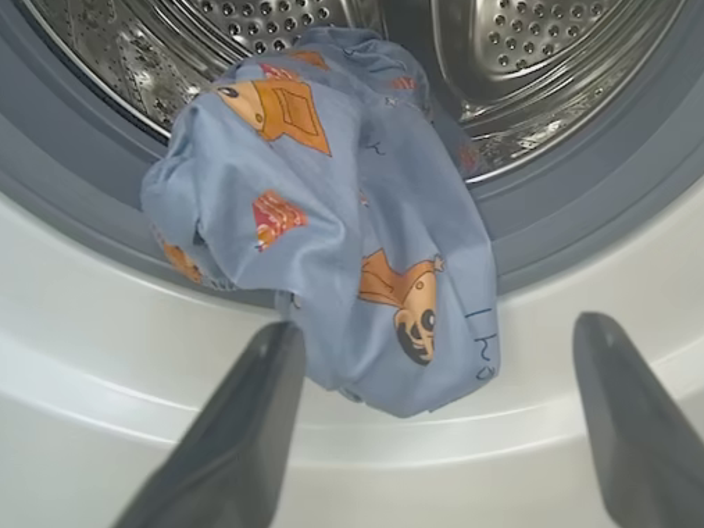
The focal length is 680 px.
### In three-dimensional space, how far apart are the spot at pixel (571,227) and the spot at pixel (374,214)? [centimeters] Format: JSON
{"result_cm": 7.3}

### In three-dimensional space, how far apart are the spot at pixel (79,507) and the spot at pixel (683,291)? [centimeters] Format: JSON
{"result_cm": 29.5}

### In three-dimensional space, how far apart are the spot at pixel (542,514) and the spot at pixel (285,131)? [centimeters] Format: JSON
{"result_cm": 22.6}

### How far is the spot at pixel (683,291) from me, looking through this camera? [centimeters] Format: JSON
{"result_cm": 25.3}

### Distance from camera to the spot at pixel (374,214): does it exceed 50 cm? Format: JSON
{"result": false}

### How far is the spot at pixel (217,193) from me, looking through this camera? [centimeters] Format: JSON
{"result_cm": 20.3}

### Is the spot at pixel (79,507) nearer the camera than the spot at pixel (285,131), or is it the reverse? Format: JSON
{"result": "spot at pixel (285,131)"}

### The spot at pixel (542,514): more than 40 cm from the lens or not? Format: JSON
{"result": false}

